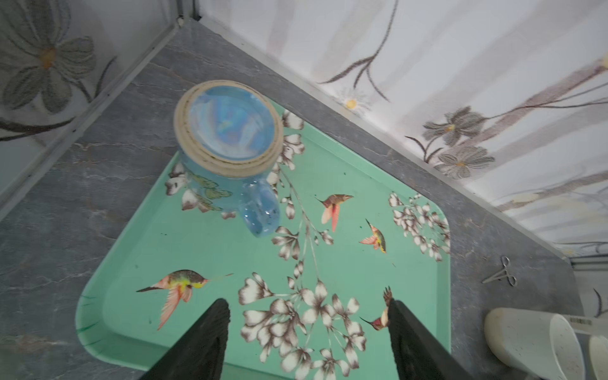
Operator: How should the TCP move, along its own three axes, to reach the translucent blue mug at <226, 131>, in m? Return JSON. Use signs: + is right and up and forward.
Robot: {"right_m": -0.063, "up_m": 0.051, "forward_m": 0.103}
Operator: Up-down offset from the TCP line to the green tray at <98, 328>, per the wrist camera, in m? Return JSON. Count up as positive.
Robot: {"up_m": -0.090}
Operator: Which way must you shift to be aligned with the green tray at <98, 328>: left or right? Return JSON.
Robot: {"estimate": "left"}
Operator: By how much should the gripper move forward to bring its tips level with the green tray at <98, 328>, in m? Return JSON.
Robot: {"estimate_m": 0.050}
